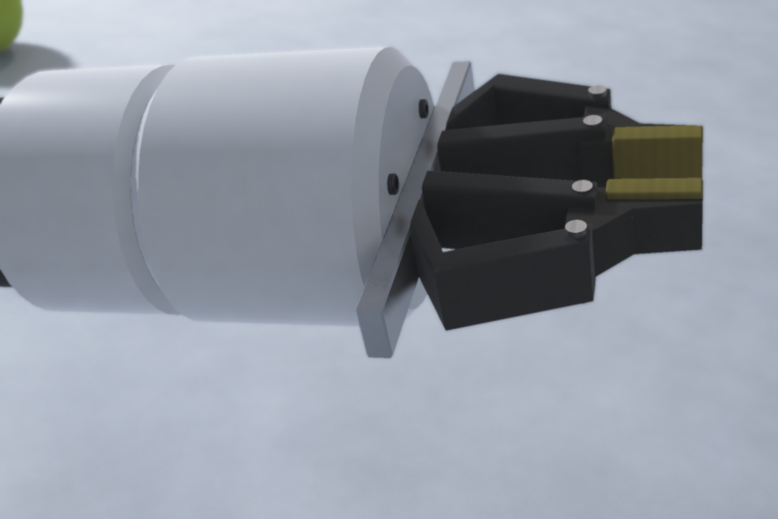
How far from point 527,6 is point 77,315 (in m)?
0.52

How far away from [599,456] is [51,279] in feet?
0.80

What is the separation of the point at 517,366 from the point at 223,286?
0.800ft

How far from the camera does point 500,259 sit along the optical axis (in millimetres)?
211

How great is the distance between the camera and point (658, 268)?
20.87 inches

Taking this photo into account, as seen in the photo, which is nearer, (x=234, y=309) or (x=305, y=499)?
(x=234, y=309)

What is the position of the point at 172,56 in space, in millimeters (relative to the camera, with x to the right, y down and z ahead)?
(-162, -152, 756)

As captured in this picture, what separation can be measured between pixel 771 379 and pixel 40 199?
0.34m

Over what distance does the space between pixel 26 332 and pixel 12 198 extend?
0.800 feet

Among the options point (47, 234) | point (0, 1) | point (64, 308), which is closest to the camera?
point (47, 234)

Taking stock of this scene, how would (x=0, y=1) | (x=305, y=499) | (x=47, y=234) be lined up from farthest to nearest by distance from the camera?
(x=0, y=1) → (x=305, y=499) → (x=47, y=234)

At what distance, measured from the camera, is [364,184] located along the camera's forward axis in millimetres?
222

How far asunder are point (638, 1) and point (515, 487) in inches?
23.54

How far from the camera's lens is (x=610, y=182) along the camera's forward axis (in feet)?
0.74

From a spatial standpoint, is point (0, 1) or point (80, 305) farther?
point (0, 1)

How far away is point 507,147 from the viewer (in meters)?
0.25

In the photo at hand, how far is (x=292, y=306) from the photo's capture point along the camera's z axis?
0.24m

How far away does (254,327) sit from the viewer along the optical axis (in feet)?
1.58

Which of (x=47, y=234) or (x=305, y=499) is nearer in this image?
(x=47, y=234)

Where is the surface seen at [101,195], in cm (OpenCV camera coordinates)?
(-6.9, -1.5, 24.1)

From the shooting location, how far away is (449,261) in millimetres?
213

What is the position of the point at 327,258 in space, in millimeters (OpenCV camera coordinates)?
(-14, 0, 228)

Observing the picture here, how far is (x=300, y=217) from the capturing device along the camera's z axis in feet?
0.74
